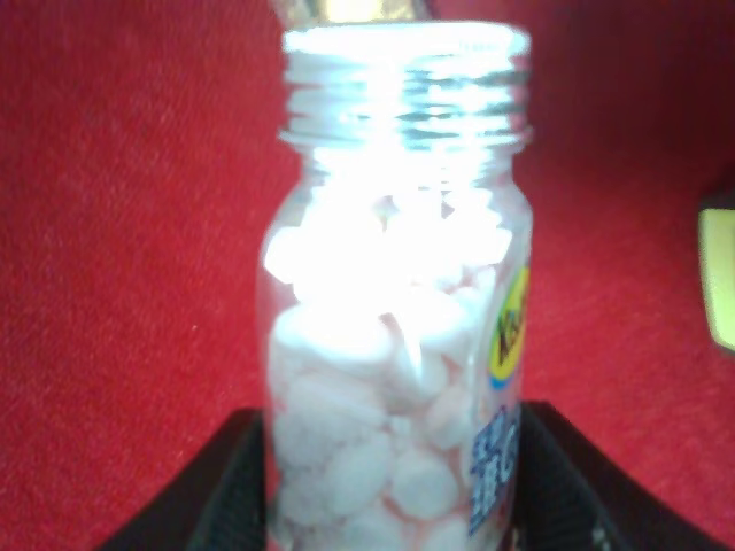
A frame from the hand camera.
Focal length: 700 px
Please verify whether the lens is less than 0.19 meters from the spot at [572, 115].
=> no
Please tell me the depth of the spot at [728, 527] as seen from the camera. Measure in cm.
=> Somewhere near 30.1 centimeters.
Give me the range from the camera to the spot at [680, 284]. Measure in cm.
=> Its depth is about 28.4 centimeters.
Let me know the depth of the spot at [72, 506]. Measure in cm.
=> The spot at [72, 506] sits about 31.2 centimeters away.
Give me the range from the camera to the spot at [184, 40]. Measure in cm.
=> 27.5 centimeters, roughly.
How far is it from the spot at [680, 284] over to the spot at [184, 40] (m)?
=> ~0.219 meters
